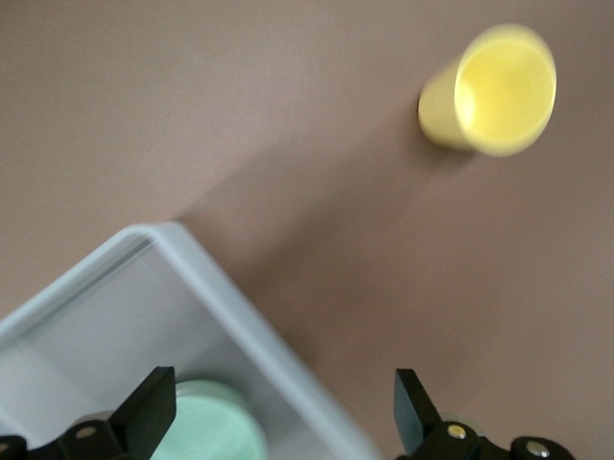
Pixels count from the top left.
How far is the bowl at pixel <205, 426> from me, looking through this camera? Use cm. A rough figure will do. 33 cm
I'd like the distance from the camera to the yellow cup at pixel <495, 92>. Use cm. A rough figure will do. 29 cm
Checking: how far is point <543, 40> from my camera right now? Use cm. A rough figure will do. 33 cm
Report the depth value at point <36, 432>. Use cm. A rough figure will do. 32 cm
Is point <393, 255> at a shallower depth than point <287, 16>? no
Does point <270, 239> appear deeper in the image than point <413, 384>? yes
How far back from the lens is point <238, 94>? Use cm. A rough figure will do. 30 cm
